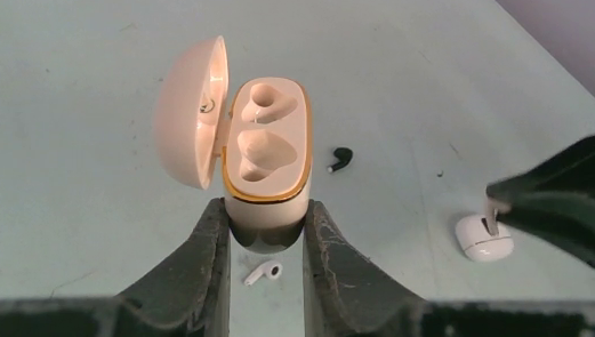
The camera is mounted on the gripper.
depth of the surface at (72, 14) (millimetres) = 455
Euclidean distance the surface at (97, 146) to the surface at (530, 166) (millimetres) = 470
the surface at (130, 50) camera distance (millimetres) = 457
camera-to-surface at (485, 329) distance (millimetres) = 34
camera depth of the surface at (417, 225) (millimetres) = 466
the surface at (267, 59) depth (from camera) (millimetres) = 516
